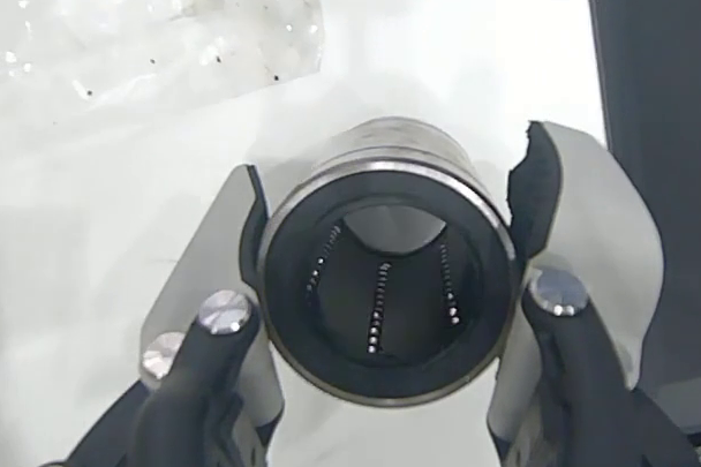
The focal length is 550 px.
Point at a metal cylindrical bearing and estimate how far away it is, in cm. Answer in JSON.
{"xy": [392, 298], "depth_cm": 12.8}
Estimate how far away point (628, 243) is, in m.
0.096
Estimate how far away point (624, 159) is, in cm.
77.0
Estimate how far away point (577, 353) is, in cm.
7.9
